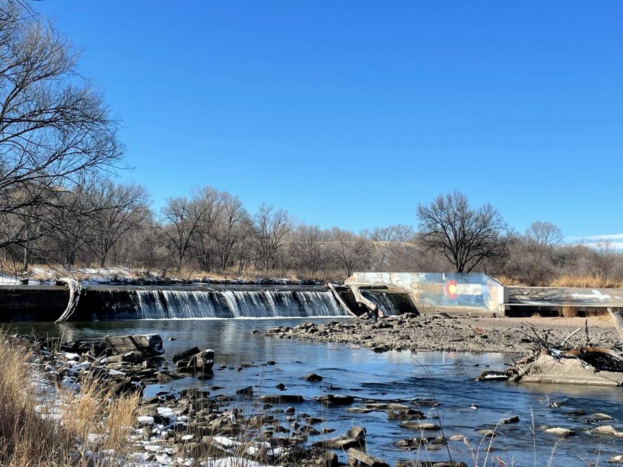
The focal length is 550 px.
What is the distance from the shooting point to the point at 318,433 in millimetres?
7762

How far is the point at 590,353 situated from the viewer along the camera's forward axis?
12.6 m

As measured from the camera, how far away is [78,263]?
155ft

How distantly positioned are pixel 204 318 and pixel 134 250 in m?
39.2

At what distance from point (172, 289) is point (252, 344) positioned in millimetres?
13042

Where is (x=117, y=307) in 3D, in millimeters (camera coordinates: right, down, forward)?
(-8982, 3434, 25641)

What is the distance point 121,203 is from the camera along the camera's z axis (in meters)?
13.5

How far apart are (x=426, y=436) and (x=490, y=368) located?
279 inches

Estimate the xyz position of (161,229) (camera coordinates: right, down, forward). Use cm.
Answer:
(-1857, -44, 6888)

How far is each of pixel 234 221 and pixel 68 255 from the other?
6221 cm

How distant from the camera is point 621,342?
1545cm

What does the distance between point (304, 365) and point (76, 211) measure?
6.69m

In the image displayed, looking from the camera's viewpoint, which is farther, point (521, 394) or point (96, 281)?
point (96, 281)

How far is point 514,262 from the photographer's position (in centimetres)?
5522

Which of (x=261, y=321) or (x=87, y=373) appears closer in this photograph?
(x=87, y=373)

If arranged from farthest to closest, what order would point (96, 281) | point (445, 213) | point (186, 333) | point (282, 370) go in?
point (445, 213), point (96, 281), point (186, 333), point (282, 370)

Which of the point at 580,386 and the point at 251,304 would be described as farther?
the point at 251,304

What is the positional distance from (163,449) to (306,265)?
70.1 m

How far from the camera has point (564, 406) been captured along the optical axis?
10.0 metres

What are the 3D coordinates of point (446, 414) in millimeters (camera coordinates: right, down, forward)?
(2284, 3062, 9367)

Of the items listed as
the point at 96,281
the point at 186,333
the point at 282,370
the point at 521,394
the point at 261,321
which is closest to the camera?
the point at 521,394

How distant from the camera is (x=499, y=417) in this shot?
927cm

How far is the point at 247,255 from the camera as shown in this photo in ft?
256
